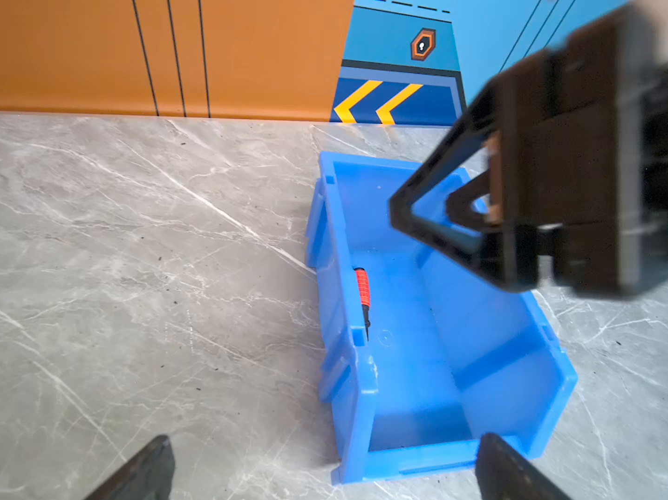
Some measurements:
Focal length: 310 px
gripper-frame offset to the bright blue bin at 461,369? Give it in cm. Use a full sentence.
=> Measured from the fingertips in the tool frame, the bright blue bin at 461,369 lies 13.0 centimeters to the right, 12.3 centimeters down and 16.7 centimeters forward.
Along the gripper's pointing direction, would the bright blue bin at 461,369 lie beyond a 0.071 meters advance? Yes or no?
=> yes
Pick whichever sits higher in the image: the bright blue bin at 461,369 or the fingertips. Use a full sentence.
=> In the image, the bright blue bin at 461,369 appears higher than the fingertips.
